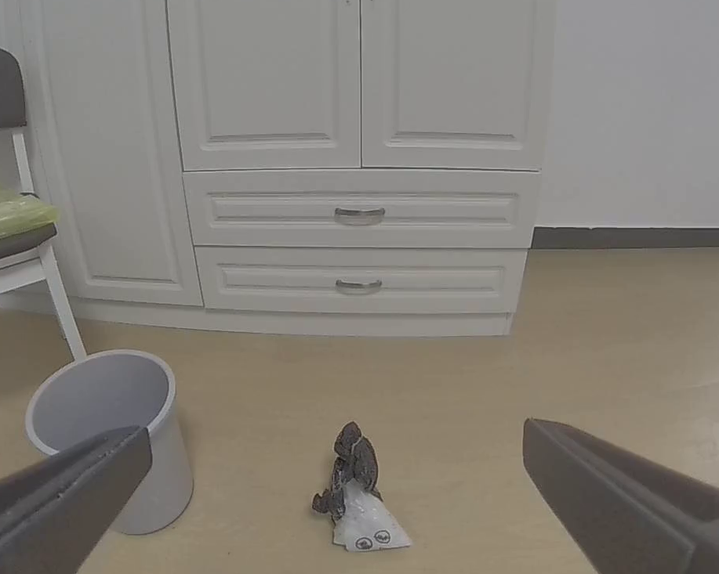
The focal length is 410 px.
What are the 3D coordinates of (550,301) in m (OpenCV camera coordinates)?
(0.596, 0.054, 1.221)

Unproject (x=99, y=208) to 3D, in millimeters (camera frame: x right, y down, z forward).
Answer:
(-640, -179, 875)

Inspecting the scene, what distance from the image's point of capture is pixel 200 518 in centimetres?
61.3

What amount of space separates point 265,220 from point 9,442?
0.754 m

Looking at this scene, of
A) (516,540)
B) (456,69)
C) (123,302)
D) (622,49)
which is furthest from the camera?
(622,49)

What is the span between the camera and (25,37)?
0.648 metres

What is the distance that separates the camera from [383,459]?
2.440ft

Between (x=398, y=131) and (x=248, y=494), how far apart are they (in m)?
0.740

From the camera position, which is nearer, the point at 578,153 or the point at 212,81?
the point at 212,81

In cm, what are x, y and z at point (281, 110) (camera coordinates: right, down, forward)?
(-15.6, -35.6, 76.7)

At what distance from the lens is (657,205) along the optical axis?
1.449 m

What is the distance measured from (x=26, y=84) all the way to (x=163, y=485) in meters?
0.936

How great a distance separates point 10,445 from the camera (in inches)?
25.79

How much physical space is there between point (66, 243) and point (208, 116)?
55.9cm

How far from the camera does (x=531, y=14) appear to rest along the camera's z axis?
664 mm

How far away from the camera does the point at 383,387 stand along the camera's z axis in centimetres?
91.3

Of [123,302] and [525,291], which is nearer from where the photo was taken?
[123,302]

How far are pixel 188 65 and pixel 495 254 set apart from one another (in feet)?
2.622

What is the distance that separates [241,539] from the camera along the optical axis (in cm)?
59.0

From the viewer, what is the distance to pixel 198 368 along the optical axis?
3.075 ft

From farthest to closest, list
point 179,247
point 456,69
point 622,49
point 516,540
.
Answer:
point 622,49 > point 179,247 > point 456,69 > point 516,540

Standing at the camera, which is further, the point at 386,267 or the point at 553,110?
the point at 553,110

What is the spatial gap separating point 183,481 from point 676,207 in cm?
191.7
